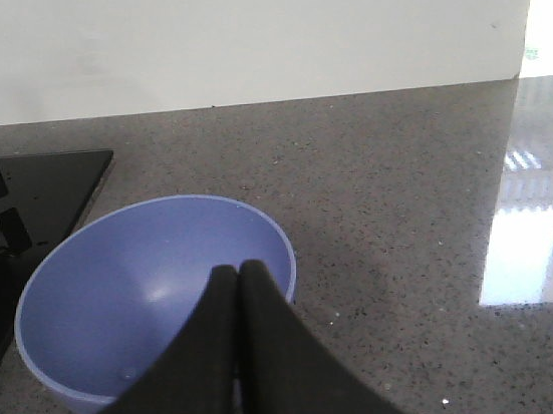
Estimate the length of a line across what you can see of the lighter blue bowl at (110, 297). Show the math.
Physical span ≈ 14.8 cm
Opposite edges: (23, 358), (268, 217)
Span in the image = √((268 − 23)² + (358 − 217)²) = 283 px
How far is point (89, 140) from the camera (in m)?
0.584
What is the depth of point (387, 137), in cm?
51.0
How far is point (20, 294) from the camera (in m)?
0.374
